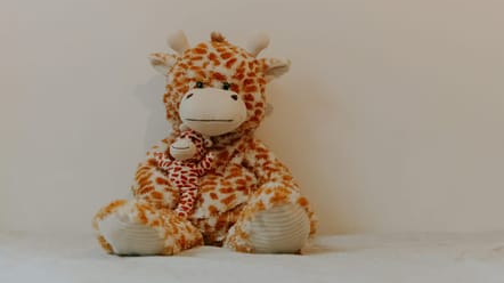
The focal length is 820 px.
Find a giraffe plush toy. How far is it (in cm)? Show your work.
Location: (235, 169)
Edge pixels: (198, 244), (235, 46)
Span in pixels = sqrt((235 - 198)**2 + (244 - 46)**2) = 201 px
Real span ~ 27.0 cm
Distance from the camera = focal length * real span / span in pixels = 820 * 27.0 / 201 = 110.1 cm
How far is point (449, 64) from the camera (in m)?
1.298
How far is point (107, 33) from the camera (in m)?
1.292
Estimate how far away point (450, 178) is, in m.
1.265
